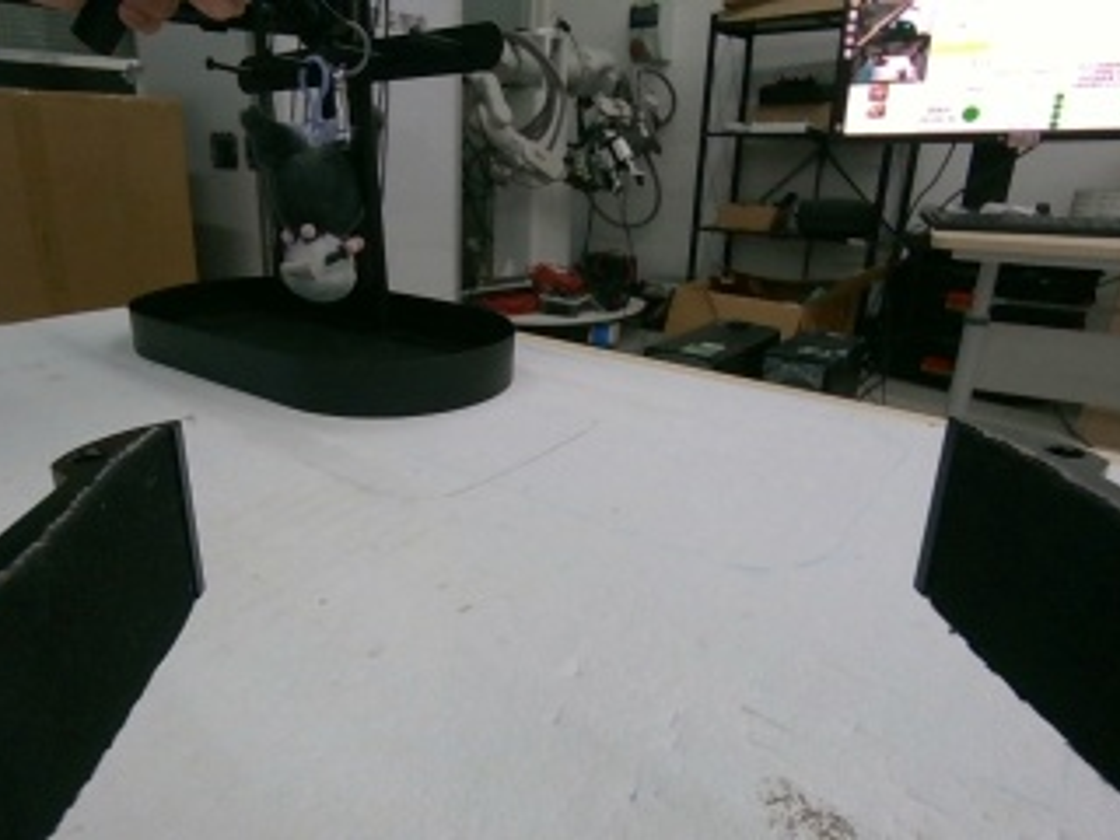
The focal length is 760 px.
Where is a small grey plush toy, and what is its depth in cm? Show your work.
Position in the image: (309, 166)
Edge pixels: (293, 127), (337, 300)
Apparent size = sqrt((337 - 293)^2 + (300 - 127)^2) = 179 px
True size: about 11.3 cm
Depth = focal length * true size / apparent size = 760 * 11.3 / 179 = 48.0 cm
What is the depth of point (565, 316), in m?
3.065
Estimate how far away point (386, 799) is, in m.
0.166
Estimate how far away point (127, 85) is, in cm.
220.4
